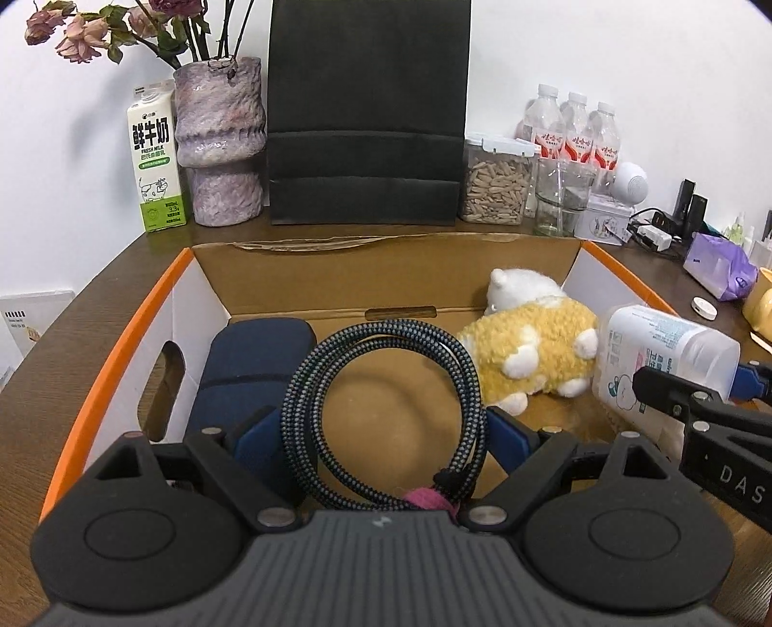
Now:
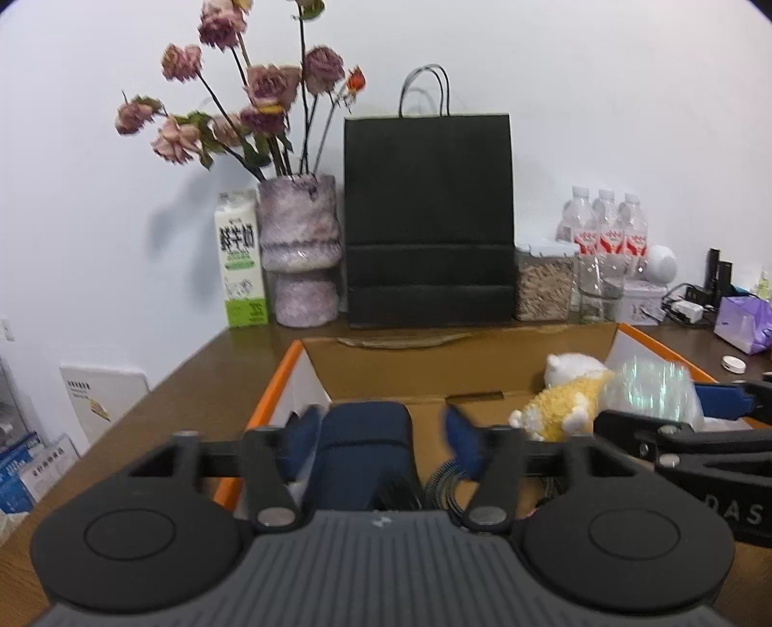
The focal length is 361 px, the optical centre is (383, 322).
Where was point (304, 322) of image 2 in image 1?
[223, 220]
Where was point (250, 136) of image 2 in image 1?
[168, 23]
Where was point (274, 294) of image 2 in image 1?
[191, 192]
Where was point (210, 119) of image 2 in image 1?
[126, 11]
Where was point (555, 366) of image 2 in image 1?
[501, 283]
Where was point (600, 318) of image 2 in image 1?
[558, 228]
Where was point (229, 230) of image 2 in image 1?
[143, 126]
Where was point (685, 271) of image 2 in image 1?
[657, 196]
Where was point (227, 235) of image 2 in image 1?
[141, 132]
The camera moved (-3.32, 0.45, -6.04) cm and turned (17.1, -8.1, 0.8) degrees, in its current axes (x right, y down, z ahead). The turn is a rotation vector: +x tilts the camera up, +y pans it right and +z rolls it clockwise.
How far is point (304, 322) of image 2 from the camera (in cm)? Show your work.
In image 1: (223, 220)
Lens distortion: too large to triangulate
Depth by eye ≈ 58.1 cm
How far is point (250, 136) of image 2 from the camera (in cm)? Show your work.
In image 1: (168, 23)
Lens distortion: too large to triangulate
Depth by eye ≈ 50.5 cm
